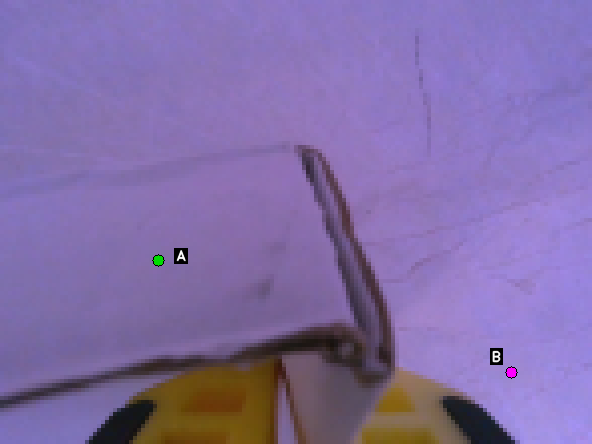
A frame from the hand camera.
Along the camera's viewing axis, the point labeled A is 10.8 cm out.
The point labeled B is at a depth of 15.8 cm.
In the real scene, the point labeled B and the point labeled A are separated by 15.5 cm, point to point.
